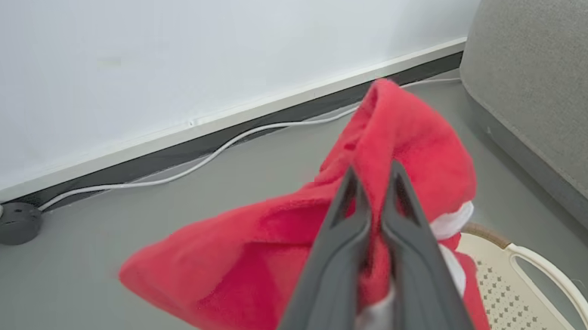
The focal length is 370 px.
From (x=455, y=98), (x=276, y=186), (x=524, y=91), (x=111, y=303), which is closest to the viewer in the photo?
(x=524, y=91)

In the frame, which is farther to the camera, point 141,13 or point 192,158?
point 192,158

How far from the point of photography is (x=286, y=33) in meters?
0.513

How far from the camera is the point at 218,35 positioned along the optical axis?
481 millimetres

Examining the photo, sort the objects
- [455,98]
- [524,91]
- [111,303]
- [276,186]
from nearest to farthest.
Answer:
1. [524,91]
2. [111,303]
3. [276,186]
4. [455,98]

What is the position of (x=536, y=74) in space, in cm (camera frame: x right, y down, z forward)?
(27.9, -10.6, 38.2)

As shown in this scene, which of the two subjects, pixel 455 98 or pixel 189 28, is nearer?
pixel 189 28

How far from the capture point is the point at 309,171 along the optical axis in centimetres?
55.9

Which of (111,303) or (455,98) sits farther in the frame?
(455,98)

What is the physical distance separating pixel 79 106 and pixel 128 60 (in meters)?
0.081

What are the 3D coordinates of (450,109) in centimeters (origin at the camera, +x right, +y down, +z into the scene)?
(27.4, -9.9, 61.4)

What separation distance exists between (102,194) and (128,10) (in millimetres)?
266

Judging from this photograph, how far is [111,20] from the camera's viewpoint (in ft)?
1.388

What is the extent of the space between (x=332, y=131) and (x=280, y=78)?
119mm

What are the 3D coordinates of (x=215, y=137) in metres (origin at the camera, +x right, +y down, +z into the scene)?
(-0.116, -0.041, 0.583)

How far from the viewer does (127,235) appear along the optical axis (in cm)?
51.9

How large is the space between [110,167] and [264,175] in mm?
204

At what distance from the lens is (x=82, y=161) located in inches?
20.71

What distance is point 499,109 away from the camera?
45.8 cm

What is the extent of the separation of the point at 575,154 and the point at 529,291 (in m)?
0.175

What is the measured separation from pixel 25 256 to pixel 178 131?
0.240m

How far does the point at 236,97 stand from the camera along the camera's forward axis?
1.841 feet

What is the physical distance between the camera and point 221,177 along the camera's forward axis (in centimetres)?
56.8
